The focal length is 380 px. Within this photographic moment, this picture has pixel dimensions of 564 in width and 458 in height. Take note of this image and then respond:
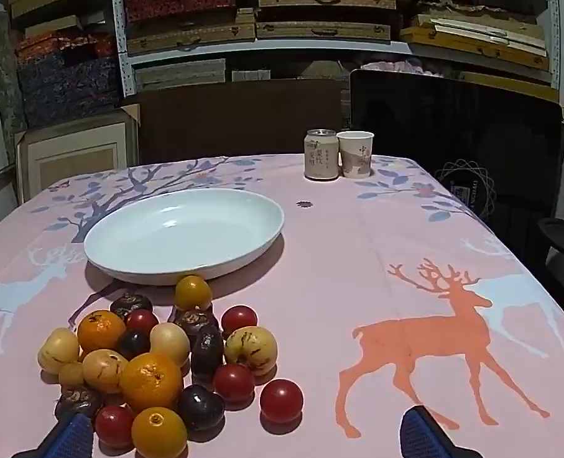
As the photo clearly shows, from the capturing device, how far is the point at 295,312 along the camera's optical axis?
36.3cm

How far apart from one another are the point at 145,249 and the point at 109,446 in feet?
0.96

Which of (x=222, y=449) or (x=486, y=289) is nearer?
(x=222, y=449)

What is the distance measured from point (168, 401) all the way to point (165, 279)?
0.521ft

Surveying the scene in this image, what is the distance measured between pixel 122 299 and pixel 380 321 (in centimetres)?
25.2

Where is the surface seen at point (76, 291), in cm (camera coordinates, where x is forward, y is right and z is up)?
(40.1, -24.2, -6.7)

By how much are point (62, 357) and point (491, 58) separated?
5.847 ft

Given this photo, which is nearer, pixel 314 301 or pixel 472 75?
pixel 314 301

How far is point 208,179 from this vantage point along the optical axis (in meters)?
0.75

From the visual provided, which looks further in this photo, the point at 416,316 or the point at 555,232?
the point at 555,232

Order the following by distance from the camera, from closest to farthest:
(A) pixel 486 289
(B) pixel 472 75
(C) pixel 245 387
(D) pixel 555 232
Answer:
(C) pixel 245 387 → (A) pixel 486 289 → (D) pixel 555 232 → (B) pixel 472 75

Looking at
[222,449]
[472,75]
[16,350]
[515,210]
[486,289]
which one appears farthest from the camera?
[515,210]

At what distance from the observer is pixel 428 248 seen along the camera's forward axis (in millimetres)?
472

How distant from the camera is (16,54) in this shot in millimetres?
1448

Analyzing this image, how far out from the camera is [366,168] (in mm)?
734

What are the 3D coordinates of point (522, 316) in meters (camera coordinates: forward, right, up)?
(0.334, 0.252, -0.077)

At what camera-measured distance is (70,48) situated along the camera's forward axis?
1.55m

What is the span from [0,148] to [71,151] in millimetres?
405

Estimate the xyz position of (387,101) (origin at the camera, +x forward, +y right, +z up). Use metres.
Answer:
(1.397, 0.410, 0.506)

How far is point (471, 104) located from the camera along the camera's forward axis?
54.05 inches

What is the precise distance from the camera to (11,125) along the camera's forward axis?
1.50 metres

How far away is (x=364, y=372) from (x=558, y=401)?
177 mm

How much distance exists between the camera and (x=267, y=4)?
1.34 metres
